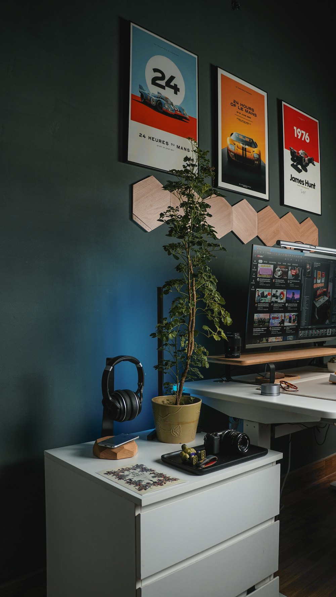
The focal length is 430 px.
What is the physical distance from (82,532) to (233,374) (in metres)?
1.40

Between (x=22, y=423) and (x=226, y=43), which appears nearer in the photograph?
(x=22, y=423)

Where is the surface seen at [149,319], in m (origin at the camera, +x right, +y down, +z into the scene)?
(-0.09, 0.10, 2.05)

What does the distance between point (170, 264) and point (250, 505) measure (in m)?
1.16

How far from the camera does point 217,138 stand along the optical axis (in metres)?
2.43

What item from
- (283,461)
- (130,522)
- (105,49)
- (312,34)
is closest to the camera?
(130,522)

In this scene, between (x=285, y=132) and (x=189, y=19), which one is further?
(x=285, y=132)

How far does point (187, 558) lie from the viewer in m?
1.27

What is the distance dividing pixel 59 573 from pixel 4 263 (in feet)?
3.58

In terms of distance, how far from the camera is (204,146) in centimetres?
238

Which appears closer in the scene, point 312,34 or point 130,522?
point 130,522

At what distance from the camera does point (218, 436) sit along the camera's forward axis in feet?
4.93

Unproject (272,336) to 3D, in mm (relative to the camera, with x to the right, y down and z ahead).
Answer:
(555, 203, 2277)

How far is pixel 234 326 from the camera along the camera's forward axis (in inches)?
97.1

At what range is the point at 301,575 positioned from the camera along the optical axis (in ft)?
5.90

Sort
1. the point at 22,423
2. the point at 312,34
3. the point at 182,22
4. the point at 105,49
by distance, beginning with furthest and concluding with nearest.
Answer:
the point at 312,34
the point at 182,22
the point at 105,49
the point at 22,423

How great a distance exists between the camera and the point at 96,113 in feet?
6.18

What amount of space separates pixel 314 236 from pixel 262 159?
0.76m

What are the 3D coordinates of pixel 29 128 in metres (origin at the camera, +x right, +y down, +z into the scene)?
(-0.54, -0.66, 1.67)

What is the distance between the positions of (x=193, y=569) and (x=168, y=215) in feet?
4.01

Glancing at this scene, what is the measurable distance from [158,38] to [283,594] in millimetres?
2537

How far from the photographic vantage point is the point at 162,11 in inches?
85.9

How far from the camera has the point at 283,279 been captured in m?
2.31
